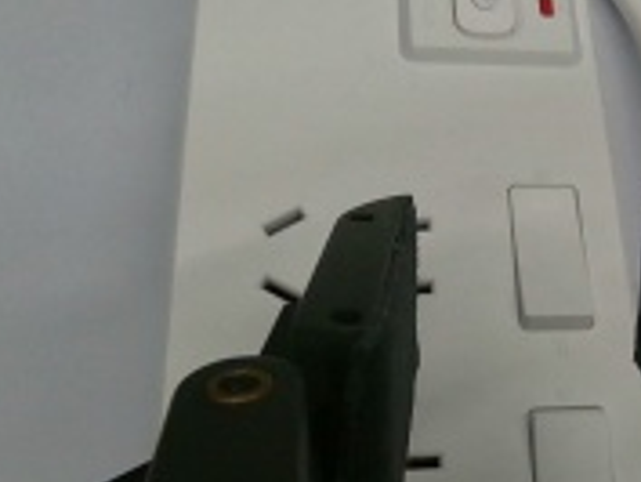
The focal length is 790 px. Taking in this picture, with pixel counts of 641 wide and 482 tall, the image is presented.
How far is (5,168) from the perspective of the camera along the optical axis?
0.185 meters

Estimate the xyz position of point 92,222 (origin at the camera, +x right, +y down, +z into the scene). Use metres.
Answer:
(-0.047, -0.004, 0.179)

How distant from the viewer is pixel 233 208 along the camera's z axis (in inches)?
6.00

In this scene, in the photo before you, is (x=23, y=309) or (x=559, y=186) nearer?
(x=559, y=186)

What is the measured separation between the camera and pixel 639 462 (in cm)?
12.8

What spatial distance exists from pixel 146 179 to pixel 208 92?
30 mm

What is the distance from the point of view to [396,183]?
0.153 m

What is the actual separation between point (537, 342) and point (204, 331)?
0.193ft

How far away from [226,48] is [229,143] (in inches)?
0.87

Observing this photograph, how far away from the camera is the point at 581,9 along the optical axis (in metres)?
0.167

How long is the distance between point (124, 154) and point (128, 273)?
0.093 ft

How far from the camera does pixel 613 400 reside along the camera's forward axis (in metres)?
0.133

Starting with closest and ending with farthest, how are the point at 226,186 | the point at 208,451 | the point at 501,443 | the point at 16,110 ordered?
the point at 208,451 → the point at 501,443 → the point at 226,186 → the point at 16,110

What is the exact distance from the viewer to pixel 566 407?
133mm

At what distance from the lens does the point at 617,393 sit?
133 millimetres

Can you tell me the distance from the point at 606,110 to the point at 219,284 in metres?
0.103

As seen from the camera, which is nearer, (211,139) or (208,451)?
(208,451)

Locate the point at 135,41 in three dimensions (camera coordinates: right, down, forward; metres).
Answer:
(-0.042, -0.047, 0.197)

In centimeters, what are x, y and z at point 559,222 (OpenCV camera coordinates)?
(4.6, -0.4, 14.7)

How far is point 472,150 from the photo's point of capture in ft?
0.507

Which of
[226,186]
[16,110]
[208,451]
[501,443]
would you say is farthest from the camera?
[16,110]
